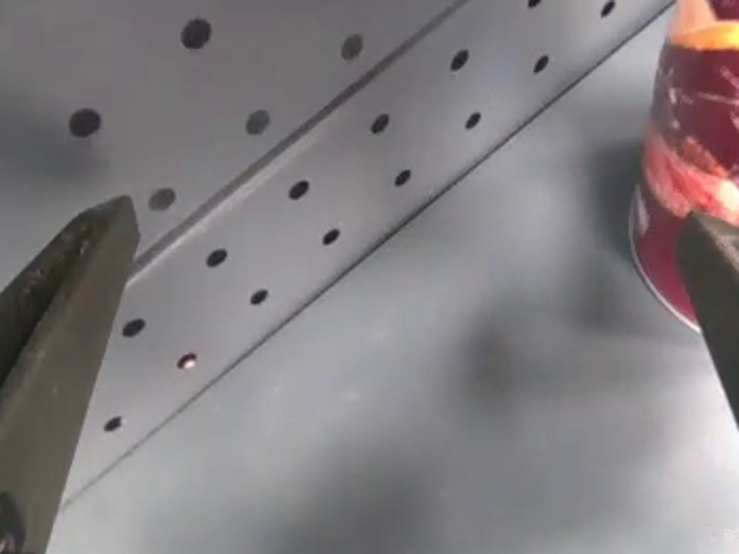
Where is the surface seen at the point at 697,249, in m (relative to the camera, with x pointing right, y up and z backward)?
(0.056, 0.005, -0.118)

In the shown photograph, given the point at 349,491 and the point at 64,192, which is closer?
the point at 64,192

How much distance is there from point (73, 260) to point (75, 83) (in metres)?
0.030

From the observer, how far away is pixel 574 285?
17.7 cm

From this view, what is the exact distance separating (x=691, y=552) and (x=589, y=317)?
57mm

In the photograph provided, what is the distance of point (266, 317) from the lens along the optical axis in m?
0.182

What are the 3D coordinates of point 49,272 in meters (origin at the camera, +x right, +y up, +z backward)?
(-0.047, 0.001, -0.100)

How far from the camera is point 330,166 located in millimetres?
160

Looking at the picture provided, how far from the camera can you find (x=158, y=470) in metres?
0.178

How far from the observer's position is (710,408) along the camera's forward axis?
0.159 meters

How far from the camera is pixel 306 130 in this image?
148mm

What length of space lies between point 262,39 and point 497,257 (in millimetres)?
88

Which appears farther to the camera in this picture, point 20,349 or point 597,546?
point 597,546

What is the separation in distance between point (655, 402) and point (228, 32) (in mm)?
123

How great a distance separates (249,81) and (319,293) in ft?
0.241

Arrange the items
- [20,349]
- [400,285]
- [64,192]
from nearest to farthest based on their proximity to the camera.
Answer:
[20,349] → [64,192] → [400,285]

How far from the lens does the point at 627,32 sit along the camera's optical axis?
198 millimetres

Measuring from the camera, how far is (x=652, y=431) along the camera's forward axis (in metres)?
0.159

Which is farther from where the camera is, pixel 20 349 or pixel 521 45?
pixel 521 45

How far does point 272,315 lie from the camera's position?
183 millimetres

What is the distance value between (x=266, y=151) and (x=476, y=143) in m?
0.067

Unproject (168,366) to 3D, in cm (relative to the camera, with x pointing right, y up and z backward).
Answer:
(-5.0, -2.2, -17.1)

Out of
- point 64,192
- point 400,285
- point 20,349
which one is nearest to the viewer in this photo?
point 20,349
